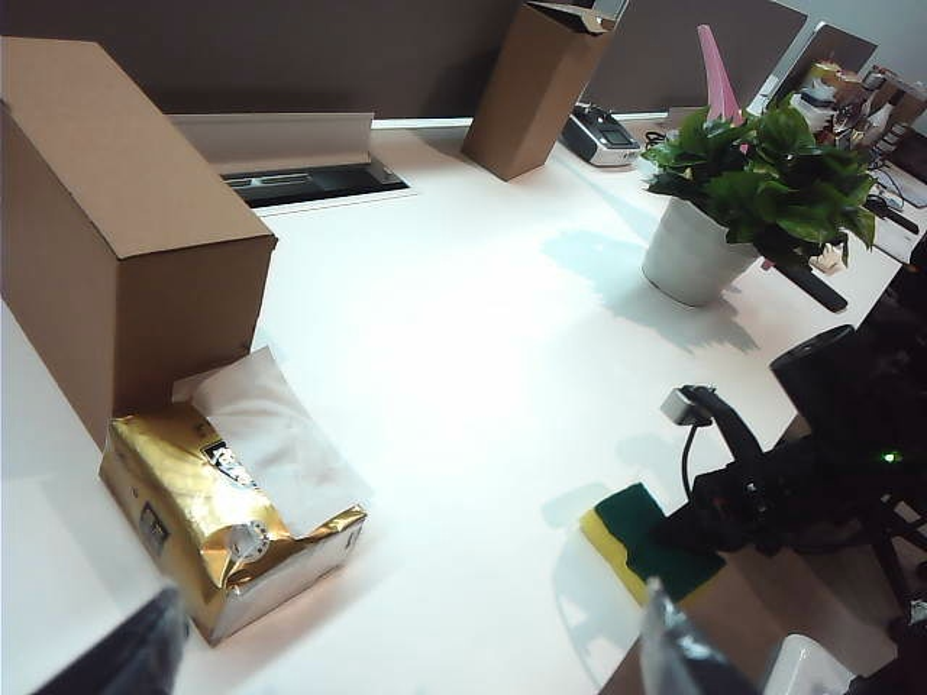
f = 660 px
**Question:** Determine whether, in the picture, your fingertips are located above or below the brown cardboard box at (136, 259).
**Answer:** Below.

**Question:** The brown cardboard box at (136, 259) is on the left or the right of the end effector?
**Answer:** Left.

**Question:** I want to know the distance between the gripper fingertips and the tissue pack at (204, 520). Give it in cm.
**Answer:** 31.4 cm.

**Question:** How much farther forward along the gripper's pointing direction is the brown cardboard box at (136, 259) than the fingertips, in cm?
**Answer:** 25.1 cm.

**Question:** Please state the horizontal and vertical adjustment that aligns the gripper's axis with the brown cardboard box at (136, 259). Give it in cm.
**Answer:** Left 16.6 cm / down 4.4 cm.

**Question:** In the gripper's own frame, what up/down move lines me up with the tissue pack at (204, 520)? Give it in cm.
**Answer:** Down 18.3 cm.

